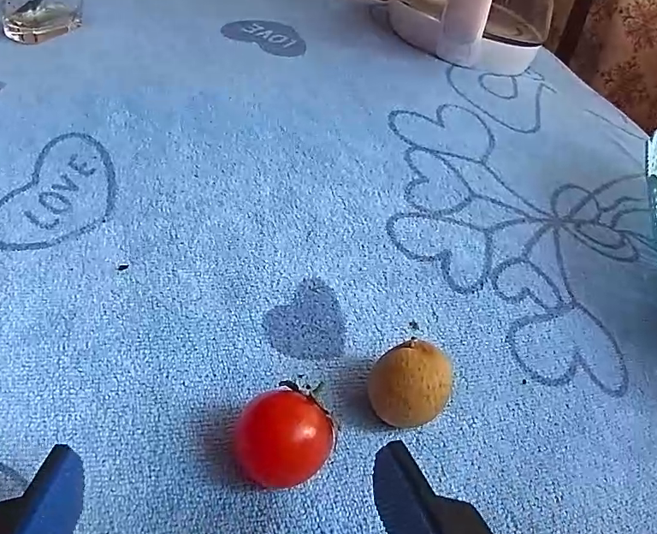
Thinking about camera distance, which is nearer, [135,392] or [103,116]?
[135,392]

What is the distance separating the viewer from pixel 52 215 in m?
0.200

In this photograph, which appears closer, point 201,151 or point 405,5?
point 201,151

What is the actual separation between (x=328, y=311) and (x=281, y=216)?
5.5 centimetres

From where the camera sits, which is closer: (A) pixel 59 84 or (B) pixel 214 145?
(B) pixel 214 145

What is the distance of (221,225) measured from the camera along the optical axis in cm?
21.5

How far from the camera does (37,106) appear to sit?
0.844 feet

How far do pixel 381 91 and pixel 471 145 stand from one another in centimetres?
7.2

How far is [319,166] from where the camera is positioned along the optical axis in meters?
0.258

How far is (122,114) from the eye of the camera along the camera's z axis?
262 millimetres

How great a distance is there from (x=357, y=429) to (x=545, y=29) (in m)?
0.424

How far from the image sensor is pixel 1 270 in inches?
6.80

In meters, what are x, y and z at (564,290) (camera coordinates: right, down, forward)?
(0.111, 0.009, 0.229)

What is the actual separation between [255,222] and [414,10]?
0.295m

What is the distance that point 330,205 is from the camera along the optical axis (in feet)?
0.783

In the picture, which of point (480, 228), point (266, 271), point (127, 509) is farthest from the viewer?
point (480, 228)

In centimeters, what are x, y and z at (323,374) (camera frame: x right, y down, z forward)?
(-0.1, 3.5, 17.3)

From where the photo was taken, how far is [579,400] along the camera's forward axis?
18.5cm

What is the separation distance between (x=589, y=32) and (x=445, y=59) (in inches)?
36.91

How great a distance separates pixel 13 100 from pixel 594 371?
0.332 meters

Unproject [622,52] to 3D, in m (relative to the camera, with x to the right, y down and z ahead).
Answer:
(0.681, -0.484, 0.984)

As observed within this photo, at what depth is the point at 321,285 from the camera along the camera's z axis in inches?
7.93

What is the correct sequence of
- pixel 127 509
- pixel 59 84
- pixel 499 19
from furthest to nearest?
1. pixel 499 19
2. pixel 59 84
3. pixel 127 509
